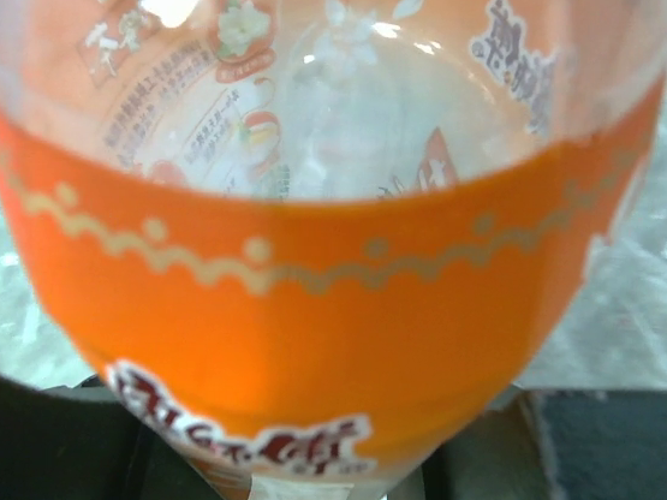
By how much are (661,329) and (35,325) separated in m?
0.348

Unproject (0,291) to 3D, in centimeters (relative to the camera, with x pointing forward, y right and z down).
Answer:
(33.0, -23.4, 2.9)

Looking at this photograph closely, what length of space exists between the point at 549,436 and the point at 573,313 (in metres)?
0.185

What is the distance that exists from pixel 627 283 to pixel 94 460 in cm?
21.0

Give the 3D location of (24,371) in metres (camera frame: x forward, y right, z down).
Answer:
(0.300, -0.197, 0.078)

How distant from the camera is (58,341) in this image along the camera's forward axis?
297 millimetres

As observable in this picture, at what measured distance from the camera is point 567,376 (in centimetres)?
19.0

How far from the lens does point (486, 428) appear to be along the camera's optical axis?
32mm

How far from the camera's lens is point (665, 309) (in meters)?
0.184

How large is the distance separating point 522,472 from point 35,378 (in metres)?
0.338

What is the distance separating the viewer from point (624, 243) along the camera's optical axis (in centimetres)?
19.5

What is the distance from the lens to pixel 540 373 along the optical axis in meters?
0.193

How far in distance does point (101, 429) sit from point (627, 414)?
0.129 ft

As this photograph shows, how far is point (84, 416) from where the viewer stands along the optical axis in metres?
0.034

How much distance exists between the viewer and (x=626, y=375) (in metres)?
0.183

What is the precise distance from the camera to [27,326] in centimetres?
31.1

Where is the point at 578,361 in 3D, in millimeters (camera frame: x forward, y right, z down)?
(190, 100, 45)
